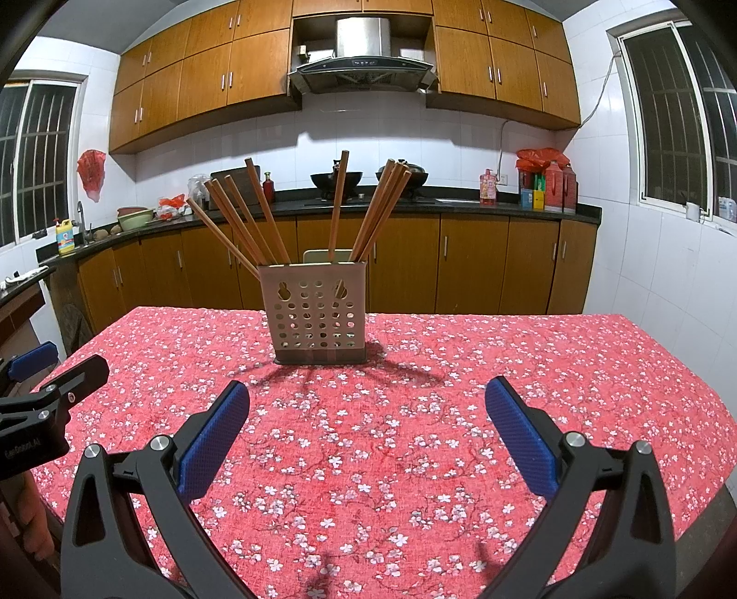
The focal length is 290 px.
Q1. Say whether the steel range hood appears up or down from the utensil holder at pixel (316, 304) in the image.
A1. up

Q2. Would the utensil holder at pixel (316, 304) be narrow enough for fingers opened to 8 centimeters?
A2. nope

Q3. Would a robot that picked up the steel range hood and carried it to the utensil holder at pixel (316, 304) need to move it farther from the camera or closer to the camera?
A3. closer

